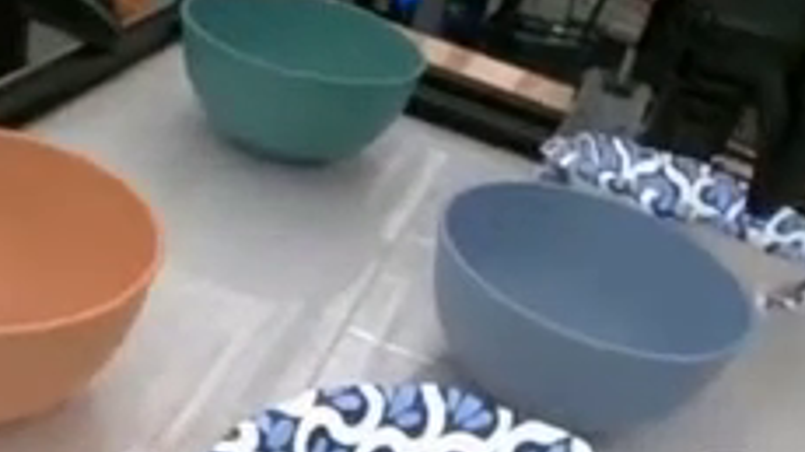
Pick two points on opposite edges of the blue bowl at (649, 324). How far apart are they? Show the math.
Actual size ≈ 12.6 cm
Opposite edges: (439, 257), (724, 364)
Size in pixels = √((724 − 439)² + (364 − 257)²) = 304 px
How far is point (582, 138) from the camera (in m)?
0.766
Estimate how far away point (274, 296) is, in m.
0.575
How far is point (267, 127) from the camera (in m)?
0.661
